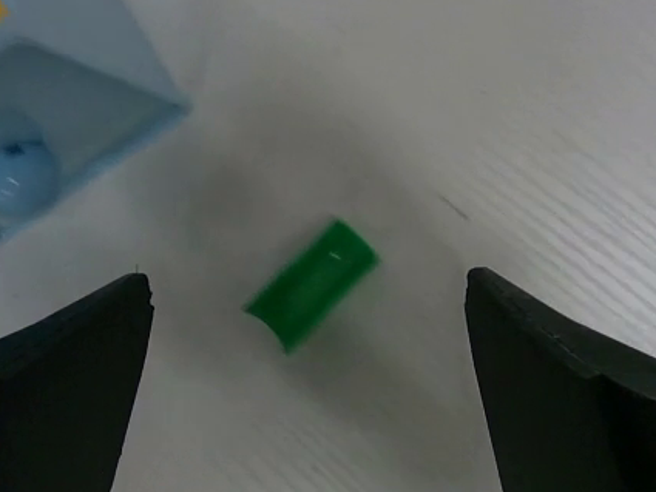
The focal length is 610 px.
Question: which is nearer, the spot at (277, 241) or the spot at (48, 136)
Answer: spot at (48, 136)

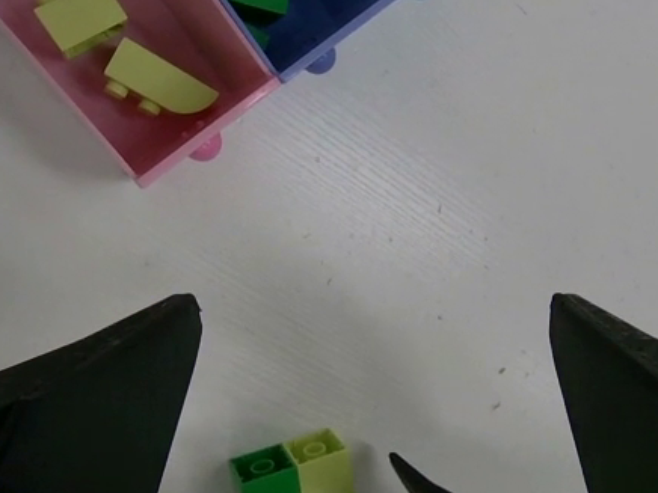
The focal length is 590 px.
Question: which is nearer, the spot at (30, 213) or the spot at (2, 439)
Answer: spot at (2, 439)

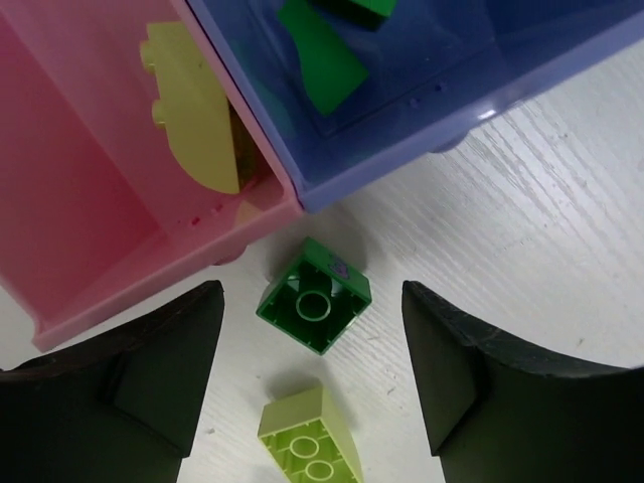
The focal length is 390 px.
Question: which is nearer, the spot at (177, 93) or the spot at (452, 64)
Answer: spot at (177, 93)

